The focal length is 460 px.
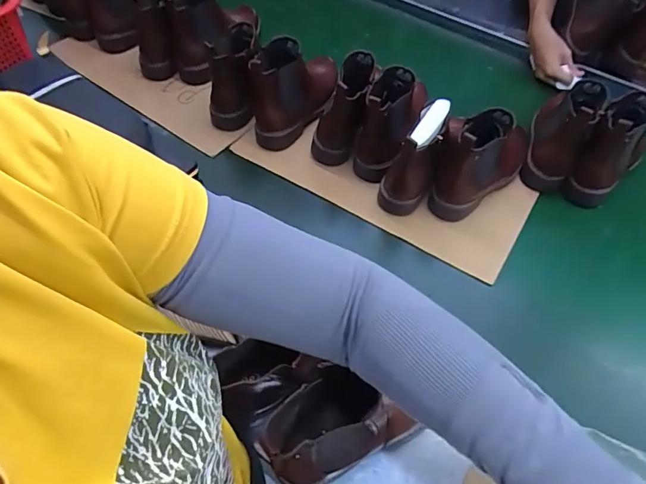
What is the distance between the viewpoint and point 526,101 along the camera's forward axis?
100.8 cm

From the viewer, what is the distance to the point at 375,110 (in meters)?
0.691

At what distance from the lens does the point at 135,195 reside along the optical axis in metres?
0.219

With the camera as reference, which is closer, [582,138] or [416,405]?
[416,405]

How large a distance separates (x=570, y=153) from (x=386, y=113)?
1.026 feet

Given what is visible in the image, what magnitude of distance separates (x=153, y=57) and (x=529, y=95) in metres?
0.805

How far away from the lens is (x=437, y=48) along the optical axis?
3.393 feet

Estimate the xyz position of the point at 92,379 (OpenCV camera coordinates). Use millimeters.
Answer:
(-101, 60, 199)

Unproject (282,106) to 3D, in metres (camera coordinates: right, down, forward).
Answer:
(-0.067, -0.228, 0.765)

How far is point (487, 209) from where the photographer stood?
75.2cm

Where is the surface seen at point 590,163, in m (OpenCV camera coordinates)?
(0.429, -0.126, 0.730)

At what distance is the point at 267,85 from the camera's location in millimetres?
755

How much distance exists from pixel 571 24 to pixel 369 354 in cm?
97.3

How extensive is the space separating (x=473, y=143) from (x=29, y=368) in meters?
0.594

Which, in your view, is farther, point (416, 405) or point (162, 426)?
point (416, 405)

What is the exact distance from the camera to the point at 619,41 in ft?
2.870

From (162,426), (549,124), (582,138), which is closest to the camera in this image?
(162,426)

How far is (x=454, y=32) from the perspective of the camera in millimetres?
1042

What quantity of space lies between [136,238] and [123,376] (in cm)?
6.4

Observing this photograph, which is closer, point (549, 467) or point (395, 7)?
point (549, 467)

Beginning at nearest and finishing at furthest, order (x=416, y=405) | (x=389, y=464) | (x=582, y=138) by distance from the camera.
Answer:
(x=416, y=405), (x=389, y=464), (x=582, y=138)

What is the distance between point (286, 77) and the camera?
75.2 centimetres

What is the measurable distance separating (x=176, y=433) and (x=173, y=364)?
3.4 cm
